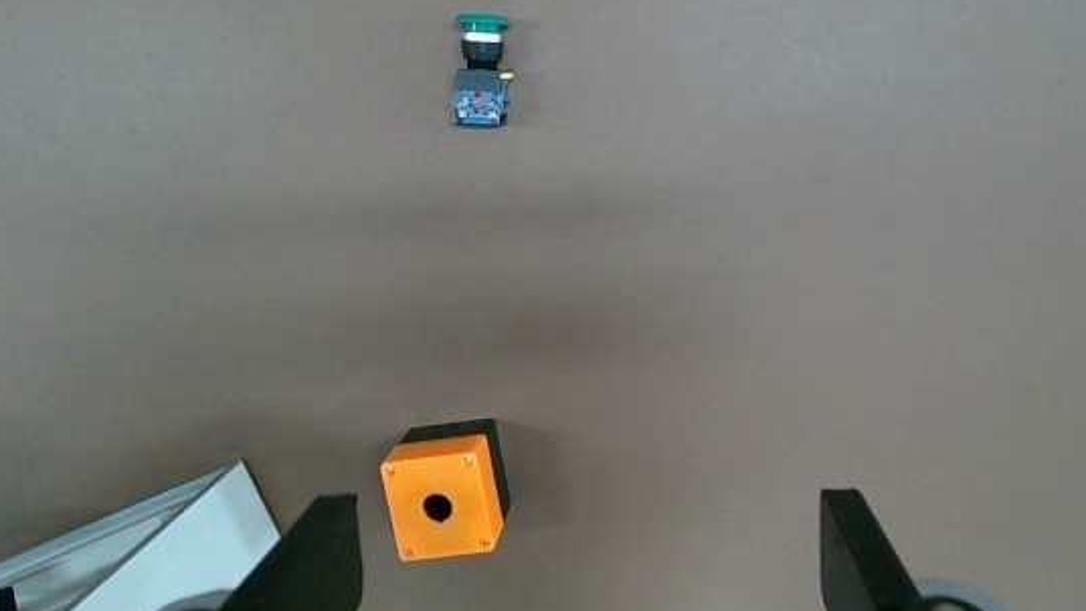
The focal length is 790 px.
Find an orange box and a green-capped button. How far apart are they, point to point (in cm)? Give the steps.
Orange box: pixel (445, 492), depth ~ 56.4 cm
Green-capped button: pixel (480, 71), depth ~ 54.9 cm
Gap across the image ~ 30.2 cm
Depth gap = 56.4 - 54.9 = 1.5 cm
Total distance = sqrt(gap across the image**2 + depth gap**2) = sqrt(30.2**2 + 1.5**2) = 30.2 cm
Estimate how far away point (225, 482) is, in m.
0.597
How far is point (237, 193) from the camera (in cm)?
59.8
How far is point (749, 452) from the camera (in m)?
0.614
